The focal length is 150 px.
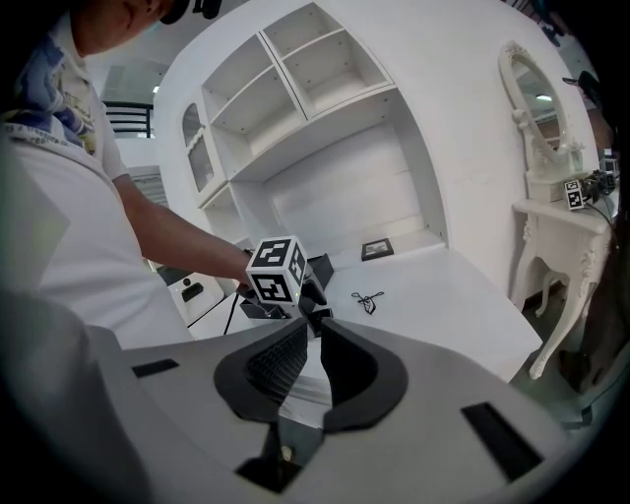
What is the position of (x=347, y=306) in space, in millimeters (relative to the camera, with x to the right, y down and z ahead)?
(76, 139, 336)

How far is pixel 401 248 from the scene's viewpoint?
487 millimetres

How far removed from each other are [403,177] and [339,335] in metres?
0.681

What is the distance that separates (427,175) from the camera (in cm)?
37.6

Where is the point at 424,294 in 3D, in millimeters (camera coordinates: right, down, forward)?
(229, 98, 266)

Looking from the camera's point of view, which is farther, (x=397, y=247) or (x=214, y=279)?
(x=214, y=279)

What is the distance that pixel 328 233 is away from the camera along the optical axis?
73.9cm

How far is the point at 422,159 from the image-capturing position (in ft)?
1.190

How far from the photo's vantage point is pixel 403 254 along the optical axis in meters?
0.447

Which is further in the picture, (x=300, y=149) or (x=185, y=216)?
(x=185, y=216)

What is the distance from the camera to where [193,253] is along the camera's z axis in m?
0.200

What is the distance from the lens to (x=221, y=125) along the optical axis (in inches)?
20.70

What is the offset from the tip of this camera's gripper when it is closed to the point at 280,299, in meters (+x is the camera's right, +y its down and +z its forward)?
(-0.046, 0.023, 0.103)

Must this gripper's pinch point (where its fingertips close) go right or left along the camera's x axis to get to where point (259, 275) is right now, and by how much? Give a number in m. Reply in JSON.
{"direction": "left", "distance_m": 0.070}

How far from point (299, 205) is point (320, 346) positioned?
0.639 metres

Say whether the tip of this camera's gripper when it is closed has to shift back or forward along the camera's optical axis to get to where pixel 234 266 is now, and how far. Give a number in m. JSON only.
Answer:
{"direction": "forward", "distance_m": 0.127}

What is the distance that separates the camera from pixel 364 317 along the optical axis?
0.930 feet

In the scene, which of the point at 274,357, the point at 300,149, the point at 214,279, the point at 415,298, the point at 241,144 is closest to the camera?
the point at 274,357

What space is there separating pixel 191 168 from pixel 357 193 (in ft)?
2.836

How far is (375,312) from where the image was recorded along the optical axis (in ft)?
0.933

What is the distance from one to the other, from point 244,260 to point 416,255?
47.6 cm

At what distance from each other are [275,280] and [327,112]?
1.584 ft

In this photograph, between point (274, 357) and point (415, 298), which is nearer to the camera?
point (274, 357)

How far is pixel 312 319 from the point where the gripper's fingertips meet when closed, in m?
0.230

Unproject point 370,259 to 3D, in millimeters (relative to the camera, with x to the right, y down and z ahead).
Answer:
(192, 40, 506)

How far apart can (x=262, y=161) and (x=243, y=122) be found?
1.146 ft

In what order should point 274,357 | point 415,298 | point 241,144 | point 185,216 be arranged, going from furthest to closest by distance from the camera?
point 185,216
point 241,144
point 415,298
point 274,357
